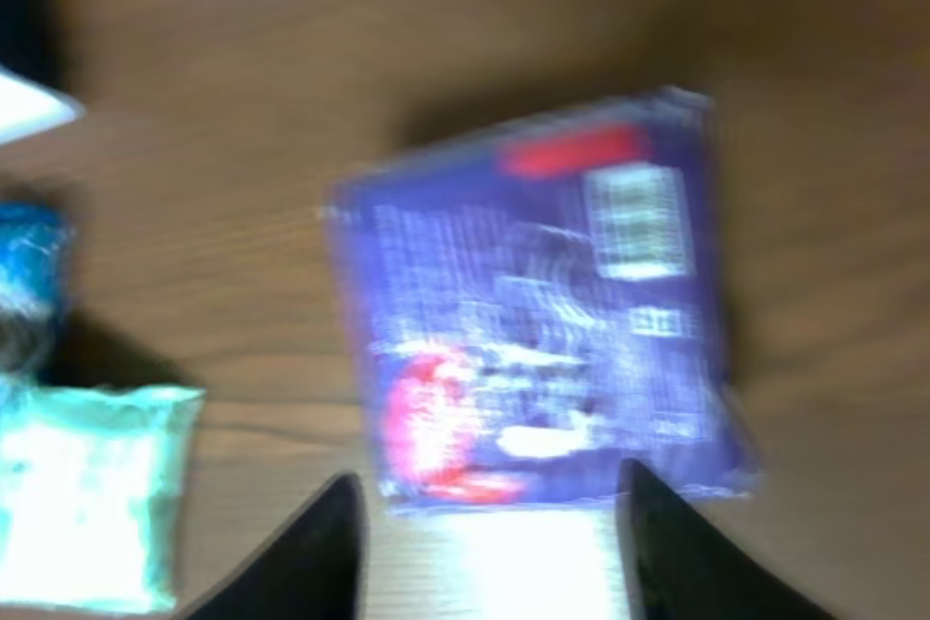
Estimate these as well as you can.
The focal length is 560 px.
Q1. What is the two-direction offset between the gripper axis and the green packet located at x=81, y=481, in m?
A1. Left 0.192 meters, down 0.116 meters.

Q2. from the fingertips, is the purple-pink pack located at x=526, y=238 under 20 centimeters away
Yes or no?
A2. Yes.

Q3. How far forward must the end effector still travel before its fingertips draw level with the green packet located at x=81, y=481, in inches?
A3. 5.3 inches.

